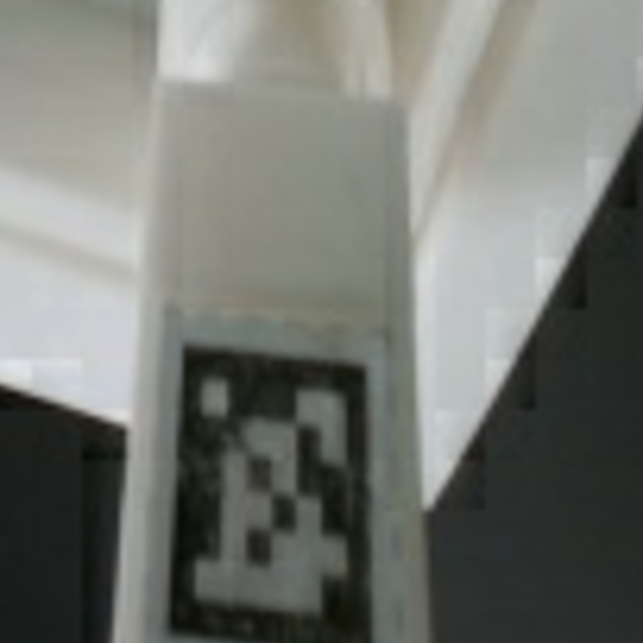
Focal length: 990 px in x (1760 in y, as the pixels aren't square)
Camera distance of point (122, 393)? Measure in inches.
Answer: roughly 6.6 in
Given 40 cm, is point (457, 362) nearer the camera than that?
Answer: yes
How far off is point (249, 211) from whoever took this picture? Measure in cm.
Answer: roughly 11.8 cm
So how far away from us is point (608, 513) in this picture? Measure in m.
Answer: roughly 0.239 m
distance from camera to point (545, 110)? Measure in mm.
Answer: roughly 146 mm
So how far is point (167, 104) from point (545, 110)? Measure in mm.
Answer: roughly 56 mm
